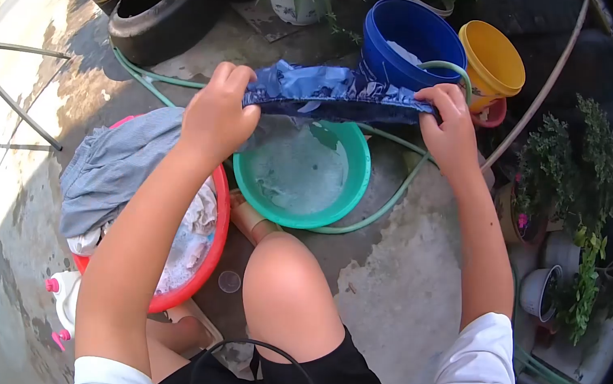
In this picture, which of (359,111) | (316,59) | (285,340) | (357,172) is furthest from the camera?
(316,59)

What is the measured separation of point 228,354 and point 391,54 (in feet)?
3.21

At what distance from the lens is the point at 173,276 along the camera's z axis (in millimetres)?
580

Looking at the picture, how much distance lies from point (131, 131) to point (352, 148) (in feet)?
2.12

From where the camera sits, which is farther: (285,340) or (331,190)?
(331,190)

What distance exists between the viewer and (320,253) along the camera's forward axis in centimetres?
75.5

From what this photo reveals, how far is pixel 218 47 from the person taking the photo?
83.9 centimetres

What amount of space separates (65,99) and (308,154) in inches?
54.11

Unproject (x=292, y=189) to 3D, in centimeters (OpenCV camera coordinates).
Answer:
(-4.0, -0.8, 72.6)

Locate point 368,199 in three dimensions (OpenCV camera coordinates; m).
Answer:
(0.207, 0.023, 0.809)

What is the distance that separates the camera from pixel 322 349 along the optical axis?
0.866 ft

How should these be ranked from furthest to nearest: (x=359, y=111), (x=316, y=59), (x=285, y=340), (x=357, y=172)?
(x=316, y=59) → (x=357, y=172) → (x=359, y=111) → (x=285, y=340)

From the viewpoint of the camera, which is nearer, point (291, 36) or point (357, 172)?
point (357, 172)

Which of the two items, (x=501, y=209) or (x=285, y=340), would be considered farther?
(x=501, y=209)

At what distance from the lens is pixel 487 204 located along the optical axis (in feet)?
0.82

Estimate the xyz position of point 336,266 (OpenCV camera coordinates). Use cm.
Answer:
(9.8, 23.0, 74.7)

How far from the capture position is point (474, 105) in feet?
2.36

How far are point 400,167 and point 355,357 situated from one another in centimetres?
66.8

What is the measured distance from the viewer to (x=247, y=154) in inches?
25.95

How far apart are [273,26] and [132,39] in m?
0.58

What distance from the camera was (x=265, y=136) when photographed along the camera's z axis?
723mm

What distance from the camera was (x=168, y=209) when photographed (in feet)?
0.70

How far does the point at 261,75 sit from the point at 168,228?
432 millimetres
